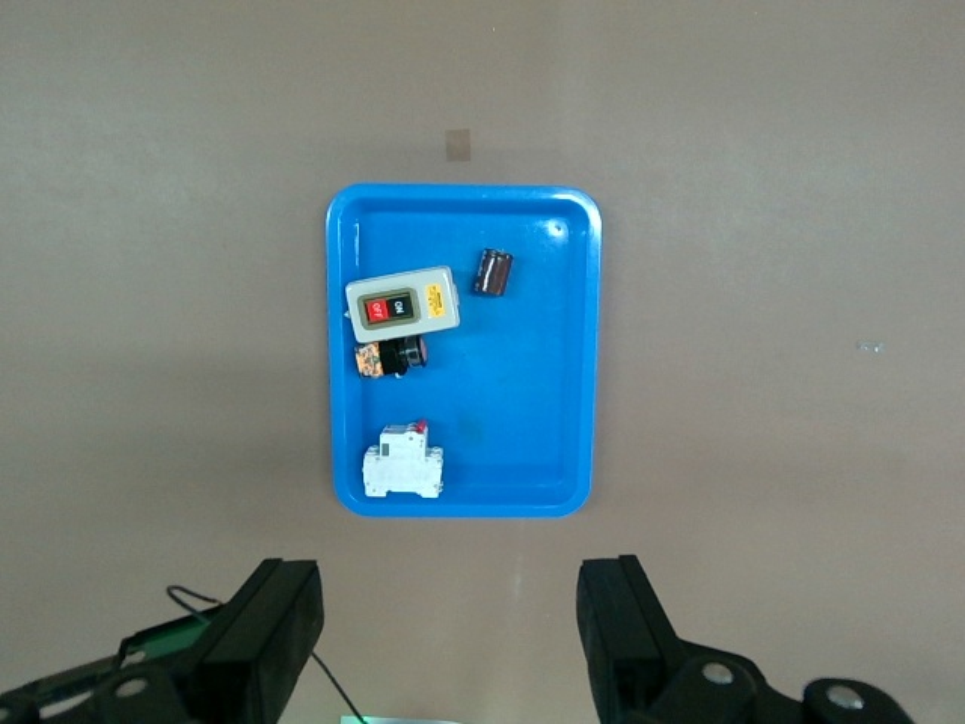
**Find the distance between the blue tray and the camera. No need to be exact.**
614 millimetres.

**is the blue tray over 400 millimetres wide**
No.

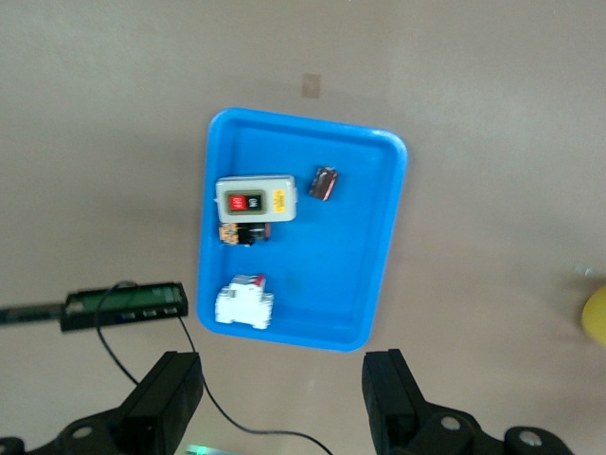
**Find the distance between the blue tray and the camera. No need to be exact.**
552 millimetres.

